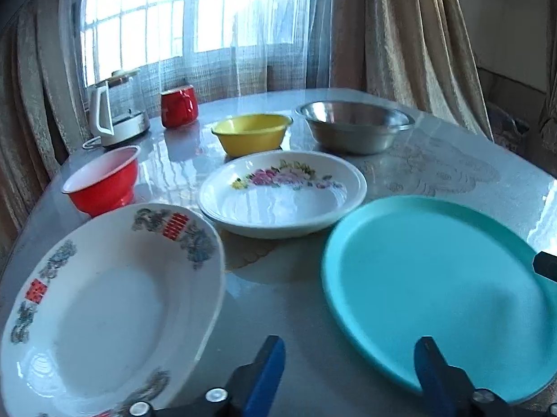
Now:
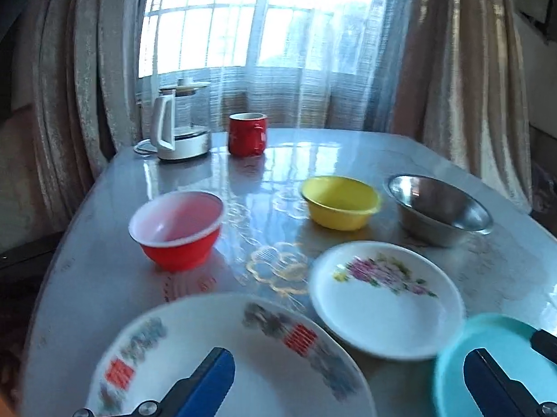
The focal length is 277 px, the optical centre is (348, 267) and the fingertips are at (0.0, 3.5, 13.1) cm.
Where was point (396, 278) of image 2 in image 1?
[300, 179]
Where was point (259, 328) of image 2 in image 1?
[145, 227]
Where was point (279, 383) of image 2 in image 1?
[158, 276]
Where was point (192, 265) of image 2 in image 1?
[115, 206]
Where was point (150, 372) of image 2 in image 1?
[58, 285]
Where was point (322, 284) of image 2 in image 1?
[219, 191]
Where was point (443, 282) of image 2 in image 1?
[348, 171]
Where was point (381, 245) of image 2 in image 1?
[283, 152]
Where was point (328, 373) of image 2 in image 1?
[193, 248]
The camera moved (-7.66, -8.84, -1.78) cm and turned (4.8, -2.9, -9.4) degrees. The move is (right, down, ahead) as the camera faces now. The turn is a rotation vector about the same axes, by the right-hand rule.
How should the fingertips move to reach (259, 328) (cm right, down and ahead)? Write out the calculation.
In image 1: (145, 227)
Lens distortion: too large to triangulate
Depth ≈ 20.1 cm
Right of the camera ≈ -6.8 cm
Down from the camera ≈ 4.7 cm
Offset = (right, down, depth) - fingertips = (-6.8, 4.7, 20.1) - (0.0, 3.5, 13.1) = (-6.8, 1.2, 7.0) cm
Between the fingers? no
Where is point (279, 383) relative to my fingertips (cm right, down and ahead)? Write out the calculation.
In image 1: (158, 276)
Lens distortion: too large to triangulate
Depth ≈ 18.7 cm
Right of the camera ≈ -5.0 cm
Down from the camera ≈ 8.6 cm
Offset = (right, down, depth) - fingertips = (-5.0, 8.6, 18.7) - (0.0, 3.5, 13.1) = (-5.0, 5.1, 5.6) cm
Between the fingers? no
